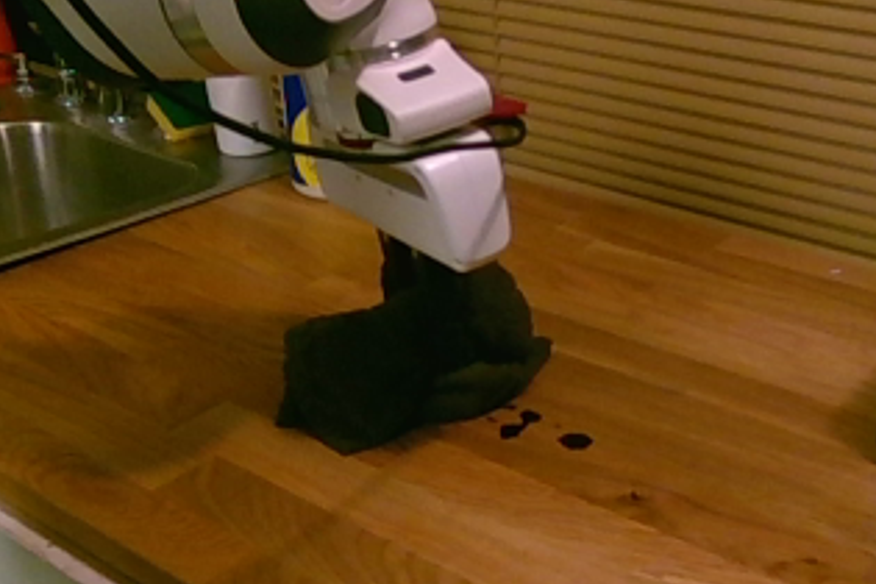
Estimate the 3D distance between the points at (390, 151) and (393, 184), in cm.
4.4
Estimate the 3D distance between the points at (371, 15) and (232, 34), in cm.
7.7
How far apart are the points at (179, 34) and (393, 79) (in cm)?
12.0
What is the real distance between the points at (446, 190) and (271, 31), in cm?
12.6
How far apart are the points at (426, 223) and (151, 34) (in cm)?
17.7
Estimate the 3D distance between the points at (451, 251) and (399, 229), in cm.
7.1
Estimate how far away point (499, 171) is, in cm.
61.7
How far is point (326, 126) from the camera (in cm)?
64.4
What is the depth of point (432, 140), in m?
0.607
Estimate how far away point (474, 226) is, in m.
0.617
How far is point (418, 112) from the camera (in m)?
0.590
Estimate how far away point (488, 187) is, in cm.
61.5
